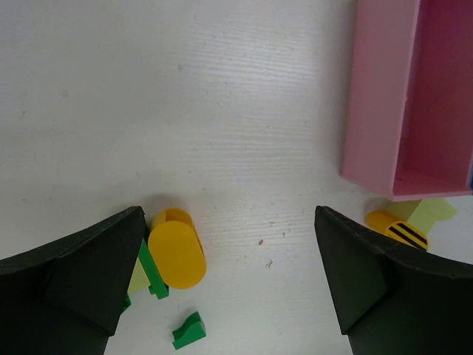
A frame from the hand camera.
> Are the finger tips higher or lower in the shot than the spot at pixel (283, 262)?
higher
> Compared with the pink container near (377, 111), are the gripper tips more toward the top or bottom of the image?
bottom
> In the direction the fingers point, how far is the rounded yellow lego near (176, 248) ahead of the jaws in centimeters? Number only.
2.4
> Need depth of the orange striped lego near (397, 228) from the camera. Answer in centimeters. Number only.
27.8
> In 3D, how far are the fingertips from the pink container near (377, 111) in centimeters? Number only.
15.7
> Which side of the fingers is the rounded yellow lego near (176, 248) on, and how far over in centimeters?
left: 4.5
